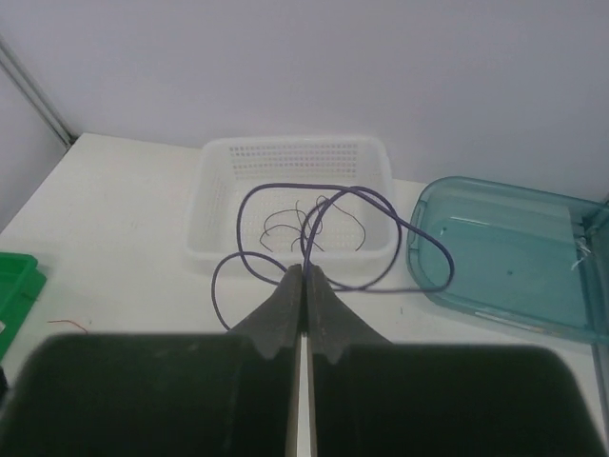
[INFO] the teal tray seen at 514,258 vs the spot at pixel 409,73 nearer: spot at pixel 409,73
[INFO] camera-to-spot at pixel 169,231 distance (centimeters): 74
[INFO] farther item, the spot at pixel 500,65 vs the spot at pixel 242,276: spot at pixel 242,276
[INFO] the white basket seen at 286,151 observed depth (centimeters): 75
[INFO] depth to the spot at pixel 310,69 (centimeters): 64
